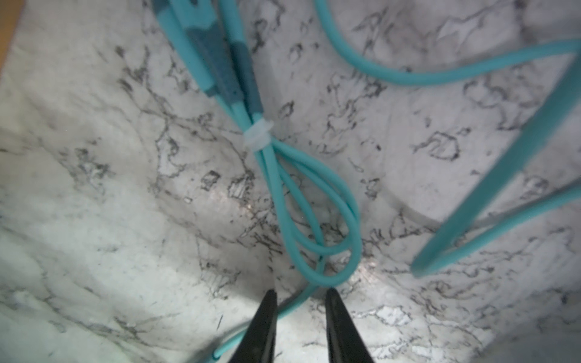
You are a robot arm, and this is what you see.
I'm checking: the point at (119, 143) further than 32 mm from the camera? Yep.
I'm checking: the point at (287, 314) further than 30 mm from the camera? Yep.
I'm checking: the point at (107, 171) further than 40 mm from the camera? Yep.
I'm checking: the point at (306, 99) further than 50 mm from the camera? Yep.
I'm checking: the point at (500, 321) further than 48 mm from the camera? Yep.
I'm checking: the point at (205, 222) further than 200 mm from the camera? Nope.
